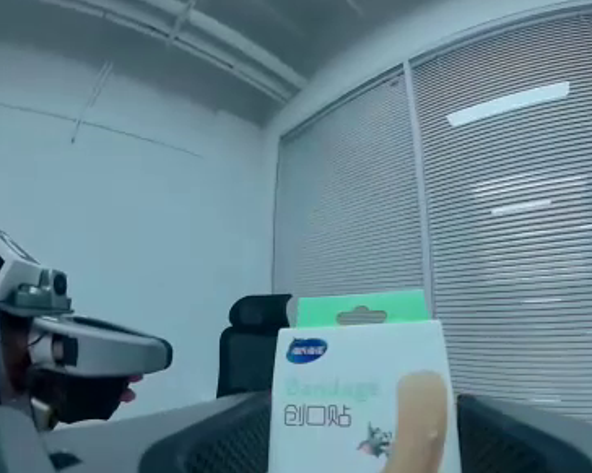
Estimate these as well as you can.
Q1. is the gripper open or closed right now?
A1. It looks closed on something, with a finger on each side of it.

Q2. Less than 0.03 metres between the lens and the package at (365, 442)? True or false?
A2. False.

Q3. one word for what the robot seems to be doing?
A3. holding

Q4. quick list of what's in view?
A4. bandage box, black chair, window blinds, robot arm, gripper fingers

